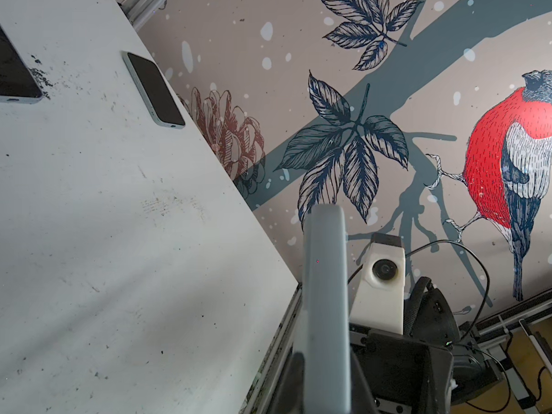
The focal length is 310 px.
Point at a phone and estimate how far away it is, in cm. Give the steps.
Position in the image: (146, 75)
Endpoints: (137, 55), (172, 126)
Apparent size = √((172 - 137)² + (126 - 55)²) = 79 px
Physical size ≈ 15.4 cm
Depth = focal length · physical size / apparent size = 310 · 15.4 / 79 = 60.4 cm
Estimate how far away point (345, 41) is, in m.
0.638
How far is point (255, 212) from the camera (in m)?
0.775
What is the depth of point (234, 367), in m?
0.442
